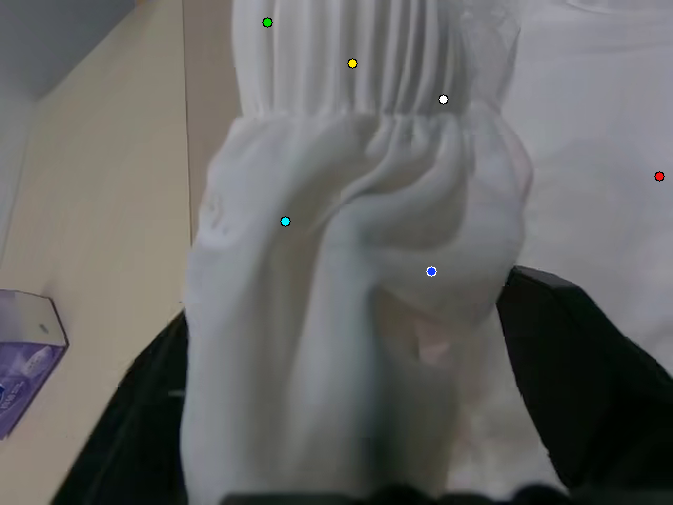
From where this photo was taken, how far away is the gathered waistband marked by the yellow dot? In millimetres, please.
71
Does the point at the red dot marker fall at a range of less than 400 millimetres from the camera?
Yes
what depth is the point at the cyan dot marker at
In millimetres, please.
67
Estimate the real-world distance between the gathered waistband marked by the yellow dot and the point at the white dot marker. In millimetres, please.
20
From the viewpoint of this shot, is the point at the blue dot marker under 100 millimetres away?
Yes
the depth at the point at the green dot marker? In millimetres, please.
76
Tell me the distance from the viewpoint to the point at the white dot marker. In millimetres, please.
80
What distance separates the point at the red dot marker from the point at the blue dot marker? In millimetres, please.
160
